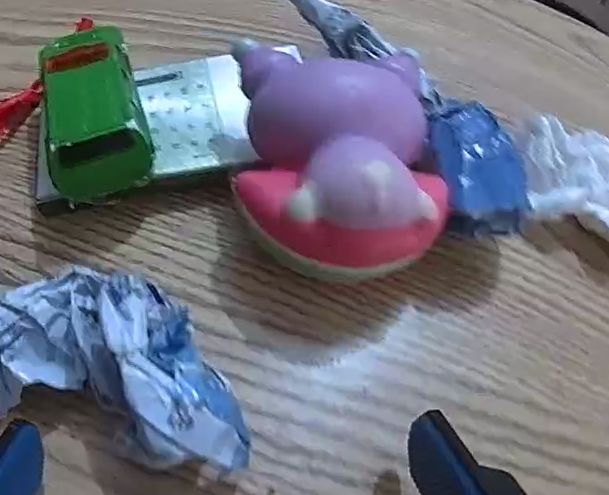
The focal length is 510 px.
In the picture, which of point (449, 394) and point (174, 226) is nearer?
point (449, 394)

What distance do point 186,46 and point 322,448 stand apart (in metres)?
0.182

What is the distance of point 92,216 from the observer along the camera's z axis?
6.25 inches

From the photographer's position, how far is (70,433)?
11.8 centimetres

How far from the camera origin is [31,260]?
14.7 centimetres

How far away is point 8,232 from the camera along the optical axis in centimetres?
15.1

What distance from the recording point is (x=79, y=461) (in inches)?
4.52

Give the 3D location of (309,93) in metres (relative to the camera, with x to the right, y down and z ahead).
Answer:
(0.002, -0.043, 0.139)

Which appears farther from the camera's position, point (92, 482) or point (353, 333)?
point (353, 333)

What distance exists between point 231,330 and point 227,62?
10.5cm

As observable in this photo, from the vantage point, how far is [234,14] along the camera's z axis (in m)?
0.239

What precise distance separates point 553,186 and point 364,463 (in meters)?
0.121

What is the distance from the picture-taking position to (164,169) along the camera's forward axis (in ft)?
0.515

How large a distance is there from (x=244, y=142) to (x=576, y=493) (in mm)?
155

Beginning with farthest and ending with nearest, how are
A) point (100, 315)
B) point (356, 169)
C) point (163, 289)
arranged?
point (163, 289), point (356, 169), point (100, 315)

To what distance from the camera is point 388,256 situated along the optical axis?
0.435ft

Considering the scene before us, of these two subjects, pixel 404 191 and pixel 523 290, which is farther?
pixel 523 290

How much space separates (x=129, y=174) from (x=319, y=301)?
6.9 centimetres

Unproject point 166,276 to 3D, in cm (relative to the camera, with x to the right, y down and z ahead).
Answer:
(-4.2, 0.9, 15.0)

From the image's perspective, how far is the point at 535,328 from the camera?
0.157 metres

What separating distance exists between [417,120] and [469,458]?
3.67 inches

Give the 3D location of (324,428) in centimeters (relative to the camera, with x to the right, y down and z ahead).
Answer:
(0.6, 4.8, 13.0)

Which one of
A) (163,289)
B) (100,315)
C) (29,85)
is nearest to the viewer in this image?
(100,315)
